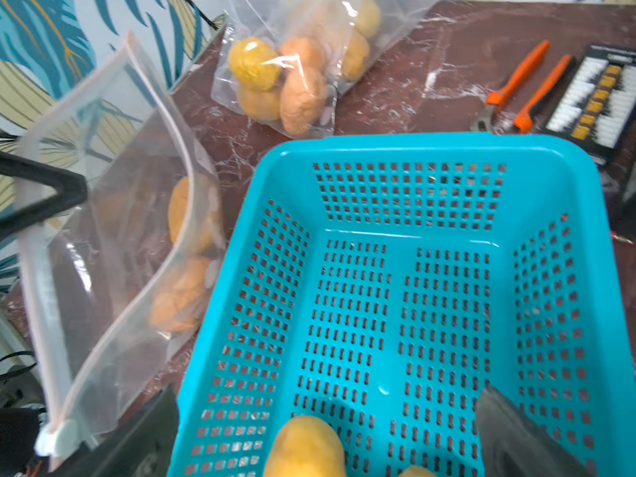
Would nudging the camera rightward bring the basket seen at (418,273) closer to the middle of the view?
Yes.
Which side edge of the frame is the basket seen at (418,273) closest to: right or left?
Right.
